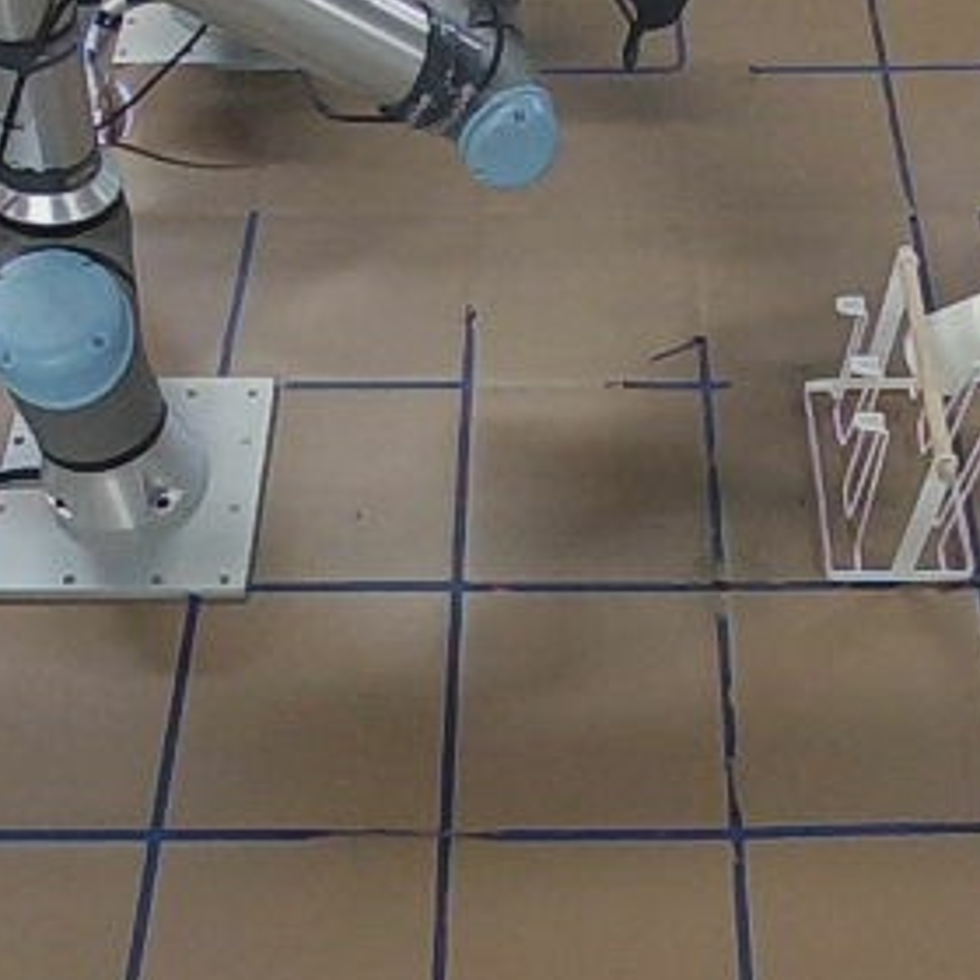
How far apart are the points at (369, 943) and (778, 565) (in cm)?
49.6
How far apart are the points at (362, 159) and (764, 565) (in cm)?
69.1
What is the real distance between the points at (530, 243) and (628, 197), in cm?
12.9
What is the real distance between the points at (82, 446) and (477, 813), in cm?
45.8
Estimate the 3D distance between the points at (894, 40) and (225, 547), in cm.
102.3
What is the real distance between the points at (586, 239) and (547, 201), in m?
0.08
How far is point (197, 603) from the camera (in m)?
1.18
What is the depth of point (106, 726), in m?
1.12
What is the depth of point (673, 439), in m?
1.26
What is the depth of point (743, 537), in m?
1.21
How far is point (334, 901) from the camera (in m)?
1.03
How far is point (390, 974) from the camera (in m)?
1.00
